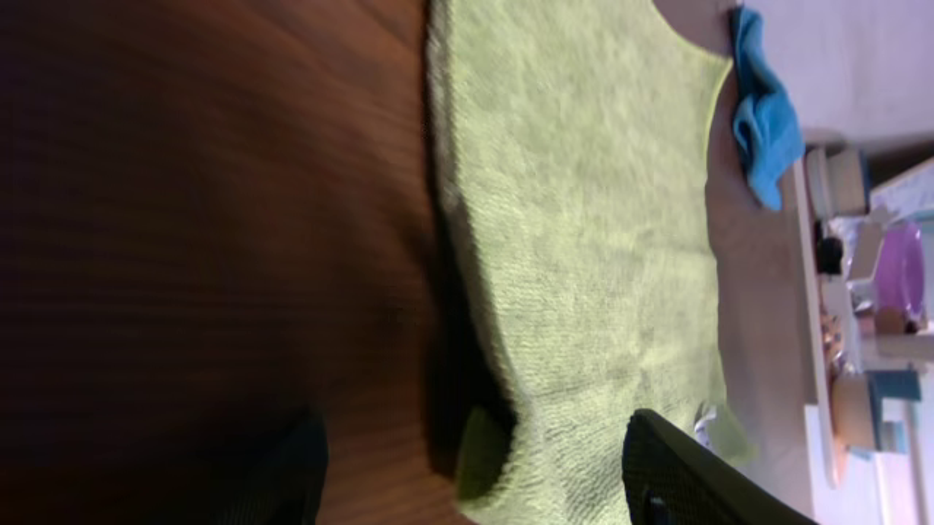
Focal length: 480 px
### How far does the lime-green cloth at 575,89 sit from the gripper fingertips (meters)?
About 0.165 m.

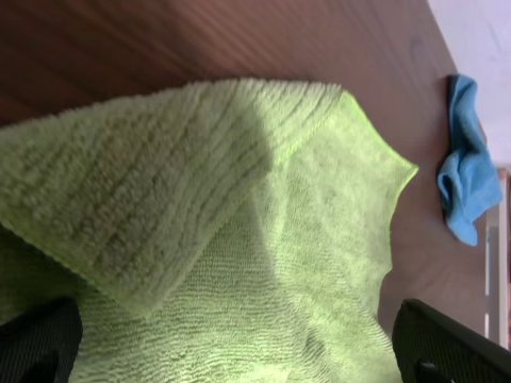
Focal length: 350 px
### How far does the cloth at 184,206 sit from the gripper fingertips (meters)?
About 0.040 m.

